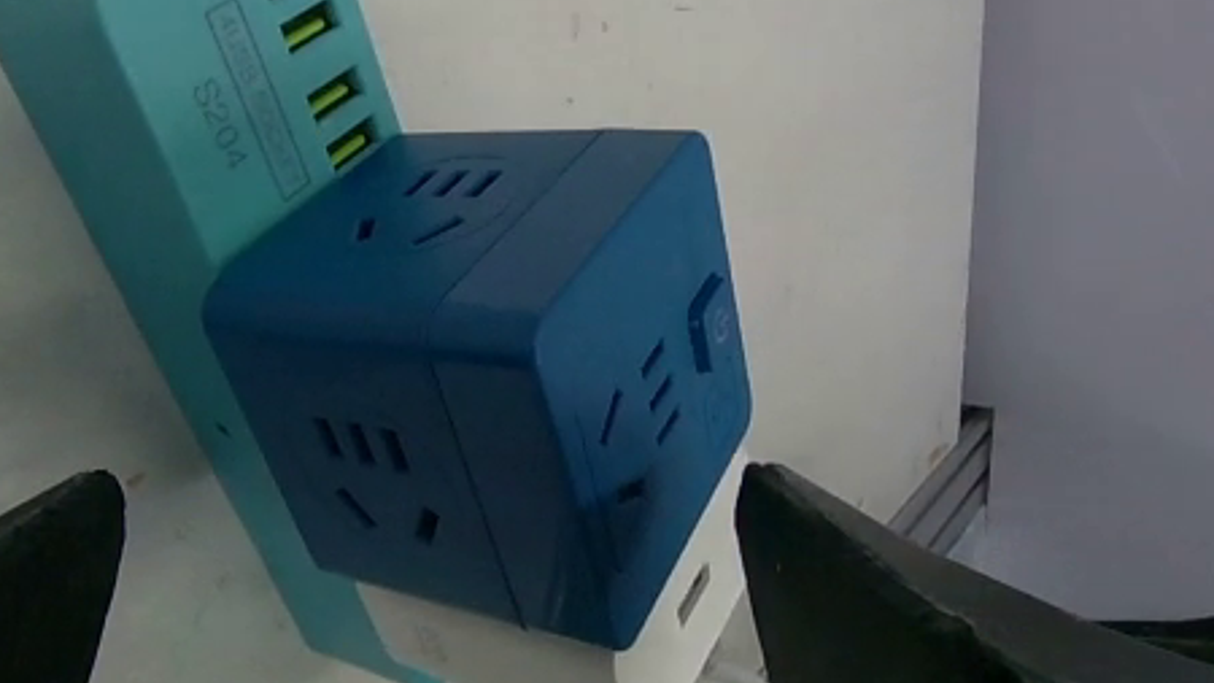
Along the image's horizontal, which way should someone push the teal power strip to move it toward the dark blue plug cube located at (481, 344), right or left? right
Suppose the robot spins its wrist half a turn around the camera's viewing axis. Would the dark blue plug cube located at (481, 344) then appear left or right of the teal power strip? left
